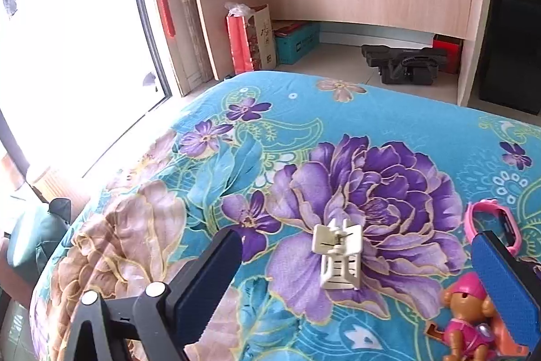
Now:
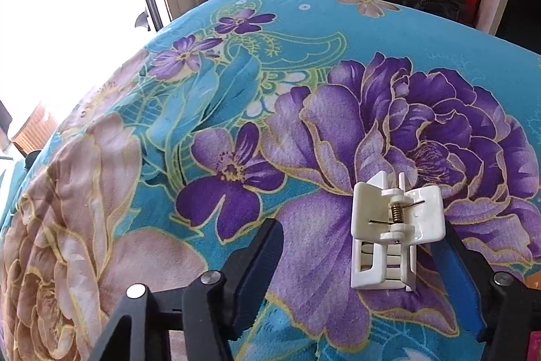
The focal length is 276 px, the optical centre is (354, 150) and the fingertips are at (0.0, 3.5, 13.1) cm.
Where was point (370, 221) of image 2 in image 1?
[322, 244]
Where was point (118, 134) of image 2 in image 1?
[165, 196]
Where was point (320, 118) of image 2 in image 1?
[303, 186]
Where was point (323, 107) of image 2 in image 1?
[305, 179]
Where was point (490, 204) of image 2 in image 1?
[416, 237]
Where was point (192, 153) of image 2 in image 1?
[221, 210]
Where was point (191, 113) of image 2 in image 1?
[217, 183]
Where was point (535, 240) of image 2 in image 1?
[452, 259]
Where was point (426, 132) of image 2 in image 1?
[374, 191]
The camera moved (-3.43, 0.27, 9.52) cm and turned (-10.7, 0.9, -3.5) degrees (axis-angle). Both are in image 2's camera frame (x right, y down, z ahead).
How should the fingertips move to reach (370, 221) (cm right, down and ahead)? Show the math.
Match in image 1: (322, 244)
Lens distortion: small
Without the rotation = (322, 244) rotated by (10.7, -0.9, 3.5) degrees = (315, 187)
Shift in x = 315 - 370 = -55 px
Pixels from centre = 315 - 354 = -39 px
Depth = (focal length * move right - pixels from centre * move ahead) / shift = (276 * (-3.43) - (-39) * 9.52) / (-55) = (-946.68 - (-371.28)) / (-55) = -575.4 / (-55) = 10.5 cm
Right of the camera = (x - centre x) * depth / focal length = (370 - 354) * 10.5 / 276 = 0.6 cm
Down from the camera = (y - centre y) * depth / focal length = (221 - 150) * 10.5 / 276 = 2.7 cm
From the fingertips = (right, down, depth) - fingertips = (0.6, 2.7, 10.5) - (0.0, 3.5, 13.1) = (0.6, -0.8, -2.6) cm
Between the fingers? maybe
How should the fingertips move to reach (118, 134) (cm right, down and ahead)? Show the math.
Match in image 1: (165, 196)
Lens distortion: too large to triangulate
Estimated depth: about 14.9 cm
Right of the camera: about -17.6 cm
Down from the camera: about -1.1 cm
From the fingertips = (right, down, depth) - fingertips = (-17.6, -1.1, 14.9) - (0.0, 3.5, 13.1) = (-17.6, -4.6, 1.8) cm
Between the fingers? no
